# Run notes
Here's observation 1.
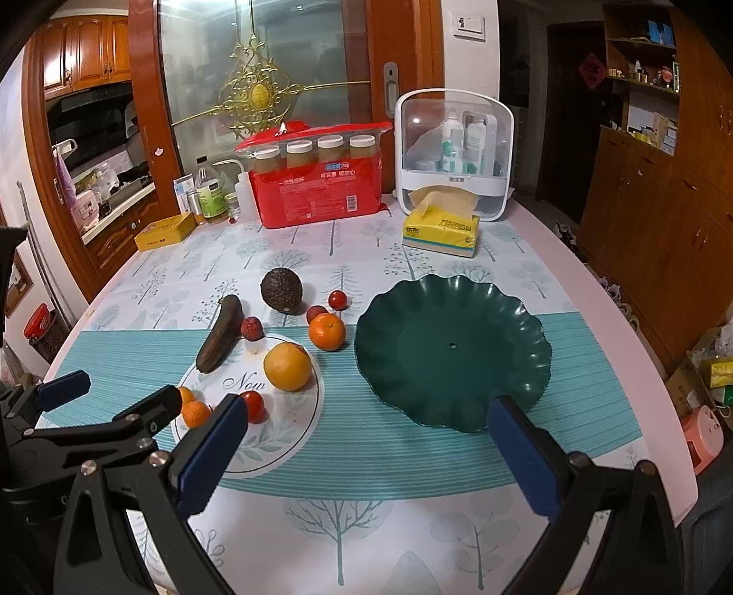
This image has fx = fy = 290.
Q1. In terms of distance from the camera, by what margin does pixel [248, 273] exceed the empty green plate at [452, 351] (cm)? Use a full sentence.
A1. Subtracting the depth of the empty green plate at [452, 351] from that of pixel [248, 273] gives 17.2 centimeters.

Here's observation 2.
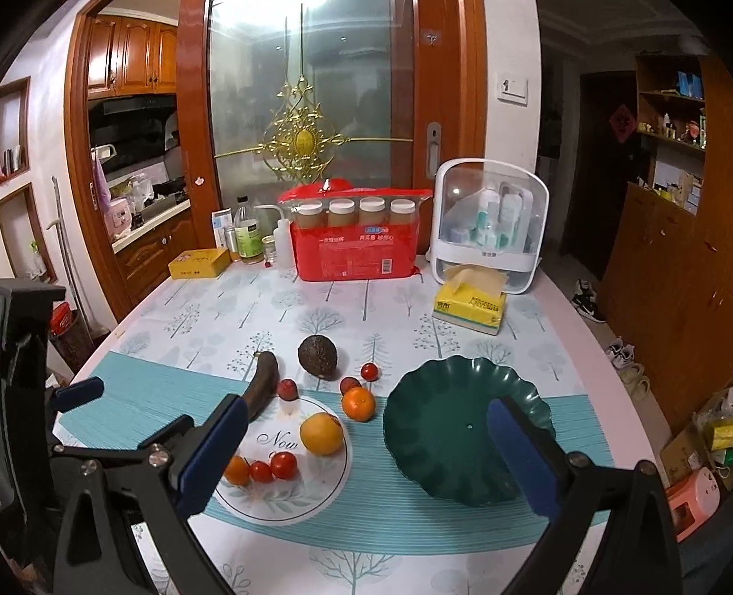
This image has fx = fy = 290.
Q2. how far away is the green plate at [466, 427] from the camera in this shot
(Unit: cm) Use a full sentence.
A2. The green plate at [466, 427] lies at roughly 34.8 centimeters from the camera.

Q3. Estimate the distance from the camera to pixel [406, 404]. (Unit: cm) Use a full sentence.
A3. As far as I can tell, pixel [406, 404] is 38.0 centimeters from the camera.

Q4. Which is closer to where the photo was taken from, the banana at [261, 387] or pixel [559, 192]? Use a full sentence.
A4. Comparing the banana at [261, 387] with pixel [559, 192], the nearer to the camera is the banana at [261, 387].

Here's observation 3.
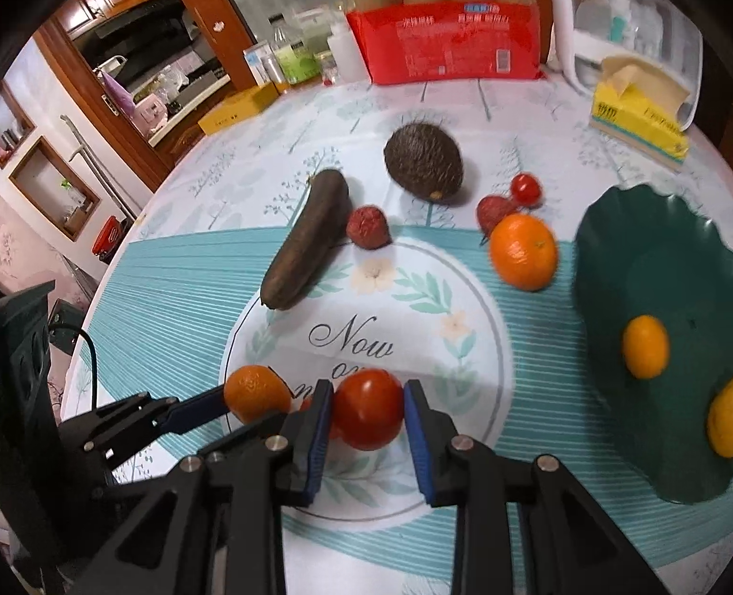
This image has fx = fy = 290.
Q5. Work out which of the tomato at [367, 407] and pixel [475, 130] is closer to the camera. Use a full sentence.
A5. Looking at the tomato at [367, 407] and pixel [475, 130], what sits nearer the lens is the tomato at [367, 407].

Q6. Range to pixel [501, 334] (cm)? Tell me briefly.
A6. The camera is separated from pixel [501, 334] by 15.8 centimeters.

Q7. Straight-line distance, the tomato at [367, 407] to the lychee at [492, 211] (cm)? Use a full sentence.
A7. The straight-line distance between the tomato at [367, 407] and the lychee at [492, 211] is 14.4 centimeters.

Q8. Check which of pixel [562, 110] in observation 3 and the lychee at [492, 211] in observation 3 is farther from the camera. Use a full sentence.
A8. Of pixel [562, 110] in observation 3 and the lychee at [492, 211] in observation 3, the camera is farther from pixel [562, 110] in observation 3.

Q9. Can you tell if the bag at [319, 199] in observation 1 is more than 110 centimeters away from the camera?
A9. no

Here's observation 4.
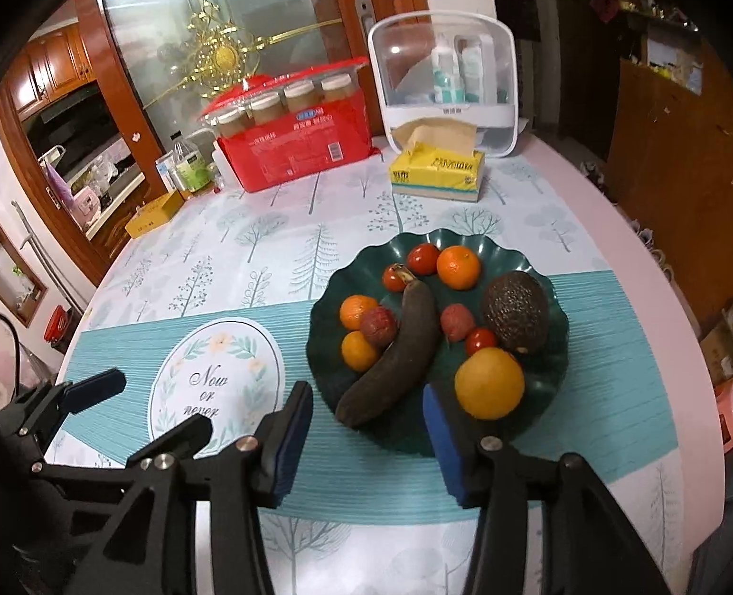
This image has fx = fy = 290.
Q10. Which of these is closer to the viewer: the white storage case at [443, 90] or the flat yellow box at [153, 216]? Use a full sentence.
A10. Between the flat yellow box at [153, 216] and the white storage case at [443, 90], the nearer to the camera turns out to be the white storage case.

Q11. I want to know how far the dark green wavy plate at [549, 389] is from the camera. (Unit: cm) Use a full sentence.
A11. Relative to the camera, the dark green wavy plate at [549, 389] sits at a depth of 18.6 centimeters.

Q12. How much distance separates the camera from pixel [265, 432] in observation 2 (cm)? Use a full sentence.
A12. The z-distance from the camera to pixel [265, 432] in observation 2 is 35.2 centimeters.

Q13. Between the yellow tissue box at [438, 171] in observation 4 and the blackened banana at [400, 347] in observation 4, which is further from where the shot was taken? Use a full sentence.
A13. For the blackened banana at [400, 347] in observation 4 versus the yellow tissue box at [438, 171] in observation 4, the deeper object is the yellow tissue box.

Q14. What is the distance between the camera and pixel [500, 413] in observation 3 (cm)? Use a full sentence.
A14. From the lens, pixel [500, 413] in observation 3 is about 13.7 centimeters away.

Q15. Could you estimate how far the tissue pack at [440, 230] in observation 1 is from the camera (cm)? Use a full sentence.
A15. The tissue pack at [440, 230] in observation 1 is at a depth of 49.2 centimeters.

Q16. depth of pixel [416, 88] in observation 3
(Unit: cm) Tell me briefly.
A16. The scene depth at pixel [416, 88] in observation 3 is 35.7 centimeters.

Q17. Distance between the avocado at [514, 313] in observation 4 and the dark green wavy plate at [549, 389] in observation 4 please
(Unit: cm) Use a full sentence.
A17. The straight-line distance between the avocado at [514, 313] in observation 4 and the dark green wavy plate at [549, 389] in observation 4 is 6.8 centimeters.

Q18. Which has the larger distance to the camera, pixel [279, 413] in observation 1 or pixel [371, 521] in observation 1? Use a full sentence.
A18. Between pixel [279, 413] in observation 1 and pixel [371, 521] in observation 1, the one lying at greater depth is pixel [279, 413] in observation 1.

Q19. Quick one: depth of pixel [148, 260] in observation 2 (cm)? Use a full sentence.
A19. Pixel [148, 260] in observation 2 appears at a camera distance of 134.6 centimeters.

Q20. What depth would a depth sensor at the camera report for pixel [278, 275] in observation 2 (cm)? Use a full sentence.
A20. The picture puts pixel [278, 275] in observation 2 at a depth of 72.5 centimeters.

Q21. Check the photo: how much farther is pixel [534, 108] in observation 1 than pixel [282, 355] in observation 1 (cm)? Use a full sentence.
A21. Subtracting the depth of pixel [282, 355] in observation 1 from that of pixel [534, 108] in observation 1 gives 190.4 centimeters.

